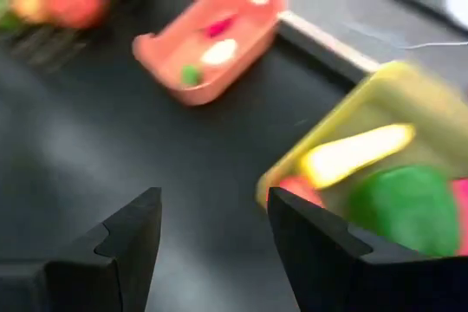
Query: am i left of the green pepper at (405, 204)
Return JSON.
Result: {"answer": true}
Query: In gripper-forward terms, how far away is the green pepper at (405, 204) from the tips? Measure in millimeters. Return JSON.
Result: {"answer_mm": 94}
